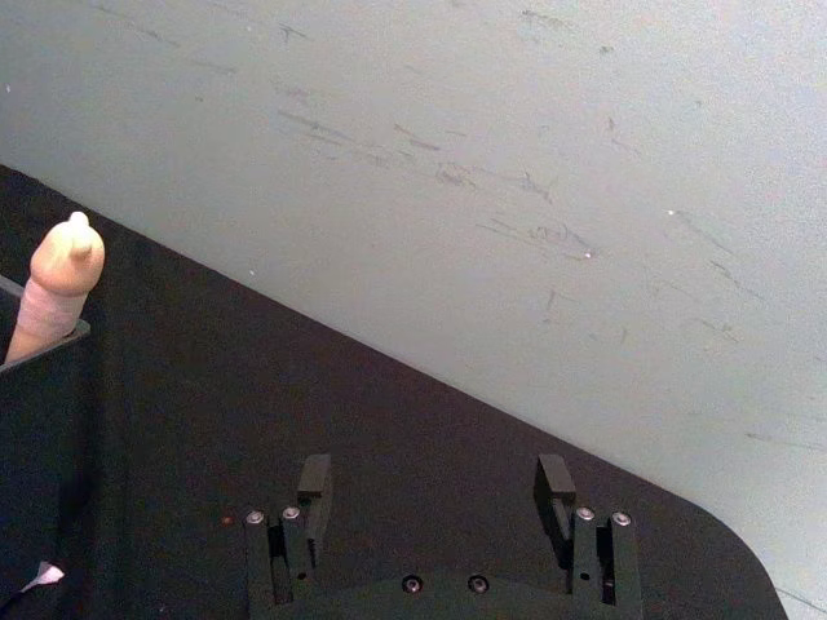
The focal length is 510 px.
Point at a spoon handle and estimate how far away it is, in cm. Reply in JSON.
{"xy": [57, 287], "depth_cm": 14.2}
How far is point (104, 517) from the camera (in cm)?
25.2
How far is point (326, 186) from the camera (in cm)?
42.5
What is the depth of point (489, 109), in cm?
36.7
